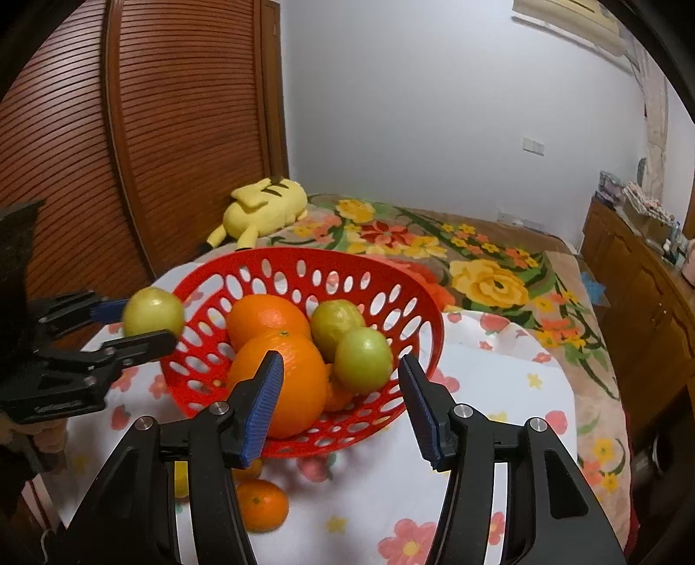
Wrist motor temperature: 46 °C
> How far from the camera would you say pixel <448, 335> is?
Approximately 53.3 cm.
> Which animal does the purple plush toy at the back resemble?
The plush toy is yellow, not purple.
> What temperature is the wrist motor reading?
46 °C
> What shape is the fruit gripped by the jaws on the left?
Round
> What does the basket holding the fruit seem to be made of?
Plastic
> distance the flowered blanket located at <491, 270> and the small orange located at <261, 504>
Approximately 101.1 cm.
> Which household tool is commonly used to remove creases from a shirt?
An iron
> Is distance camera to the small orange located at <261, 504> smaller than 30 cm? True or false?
True.
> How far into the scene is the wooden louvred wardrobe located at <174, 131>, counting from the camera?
Approximately 65.3 cm.
